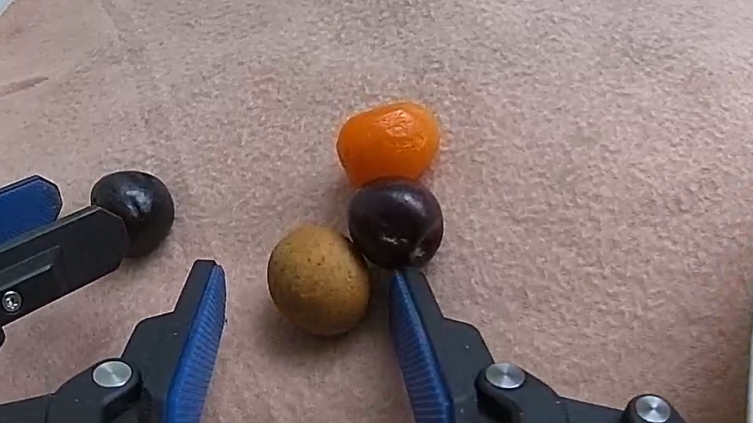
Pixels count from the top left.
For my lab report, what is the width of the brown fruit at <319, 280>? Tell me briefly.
The span of the brown fruit at <319, 280> from edge to edge is 2.3 cm.
